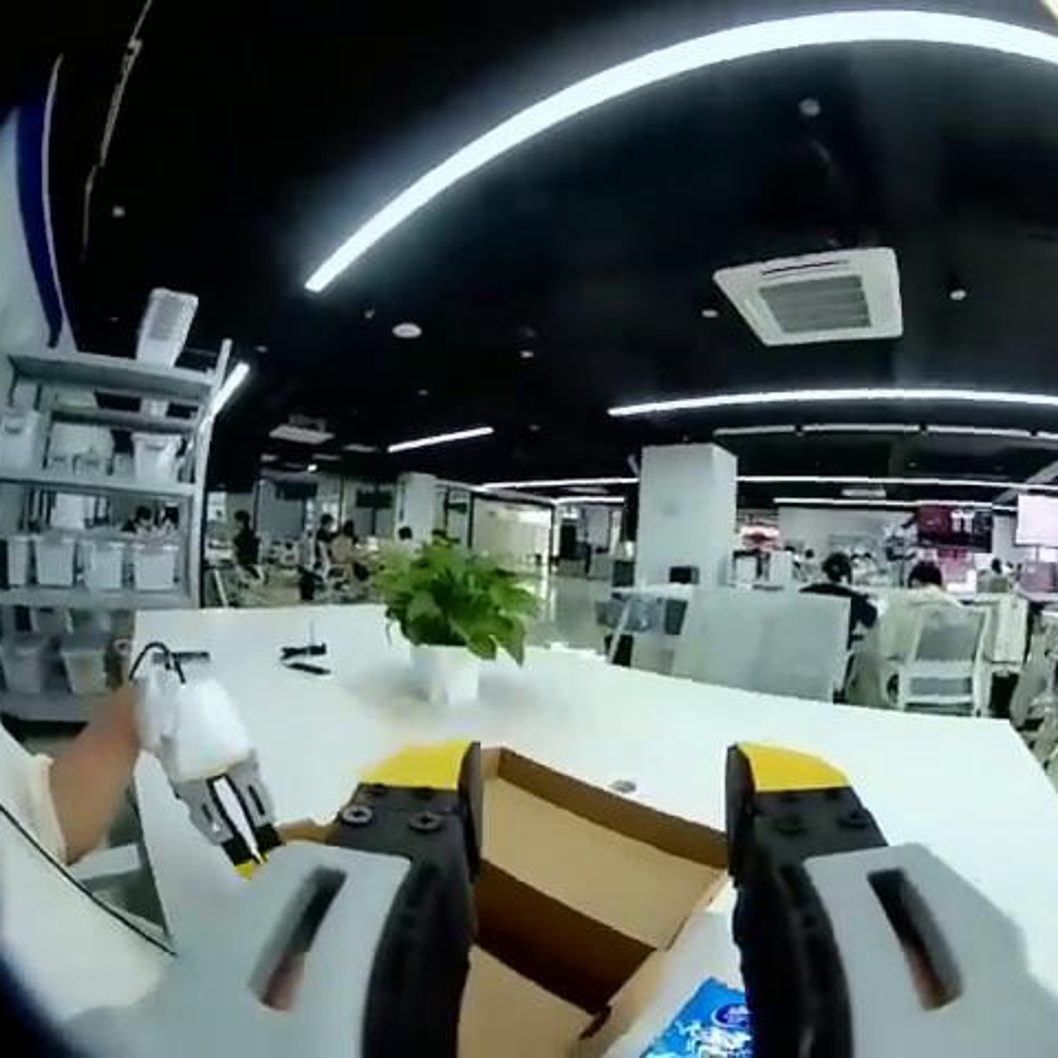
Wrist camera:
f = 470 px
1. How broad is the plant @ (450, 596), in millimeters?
Just about 193 millimeters.
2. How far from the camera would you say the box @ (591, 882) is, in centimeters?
29.5 centimeters.
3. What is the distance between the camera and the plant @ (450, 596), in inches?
Roughly 33.4 inches.
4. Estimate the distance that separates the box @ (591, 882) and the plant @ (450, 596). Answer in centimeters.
Close to 63.3 centimeters.
